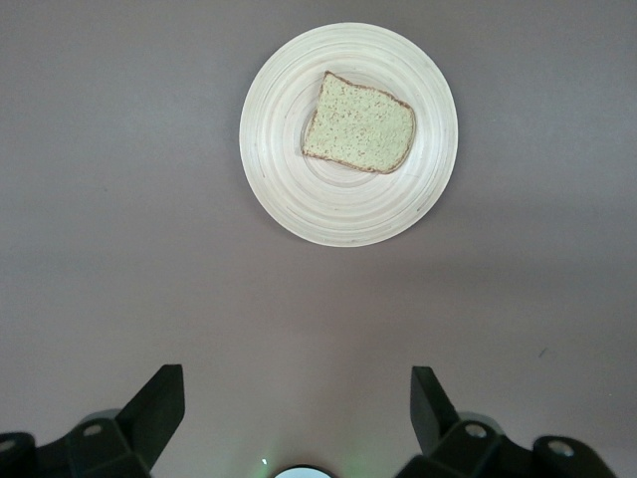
Q1. camera view, up or down, to get the fingers pointed at the plate near (300, 190)
A1. Up.

Q2. camera view, up or down, to get the fingers pointed at the bread near (358, 121)
A2. Up.

Q3. Along the approach axis only, how far from the fingertips to the bread near (358, 121) (millimetres)?
A3. 390 millimeters.

Q4. What advance is still needed to bring the fingertips level with the plate near (300, 190) (millimetres)?
A4. 419 millimeters.

Q5. I need to line up with the bread near (358, 121). How far sideways (millimetres)?
A5. Right by 61 millimeters.

